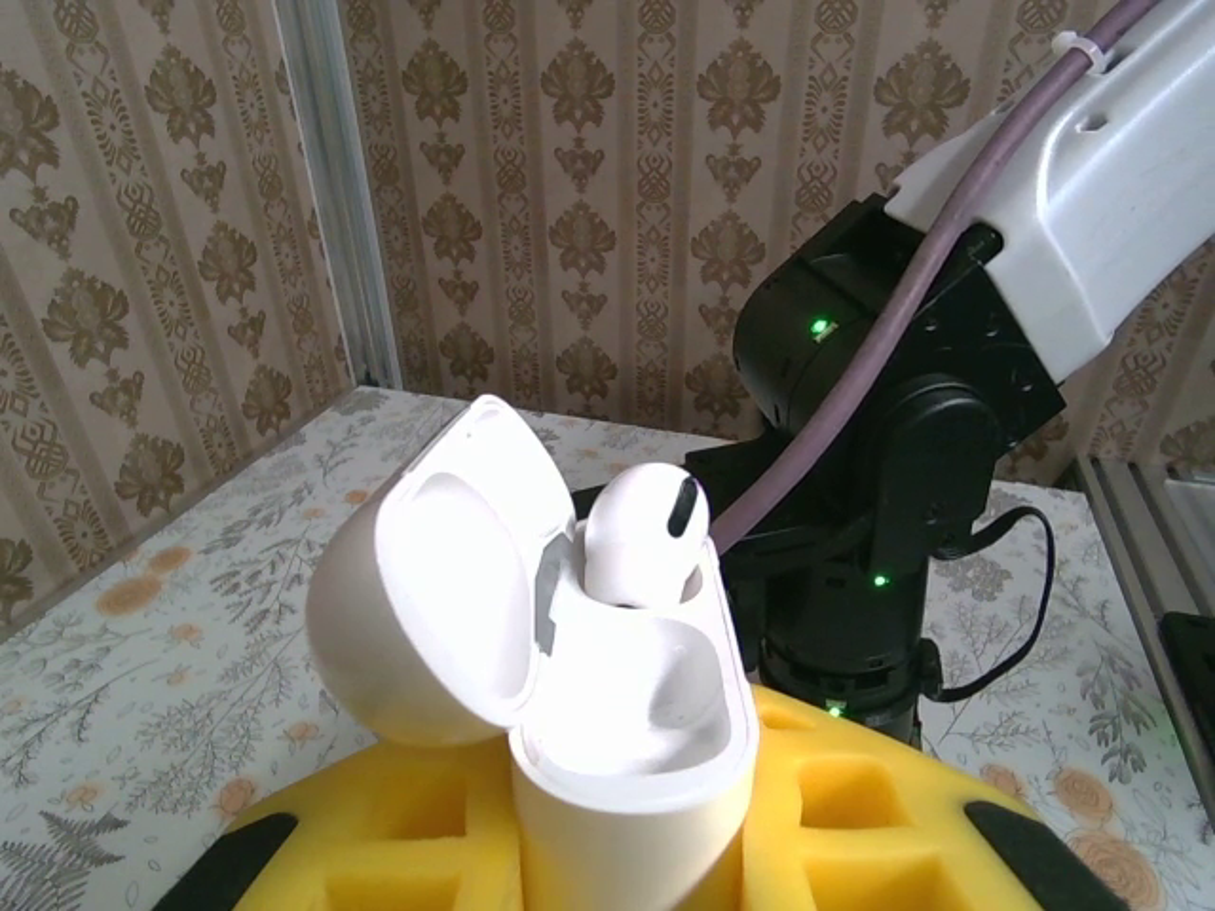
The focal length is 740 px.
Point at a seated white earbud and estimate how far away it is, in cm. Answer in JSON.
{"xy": [648, 522], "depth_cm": 8.6}
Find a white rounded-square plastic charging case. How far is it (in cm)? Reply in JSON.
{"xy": [458, 631], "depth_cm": 5.7}
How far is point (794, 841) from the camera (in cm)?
5.7
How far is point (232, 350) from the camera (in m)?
0.675
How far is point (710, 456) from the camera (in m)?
0.250
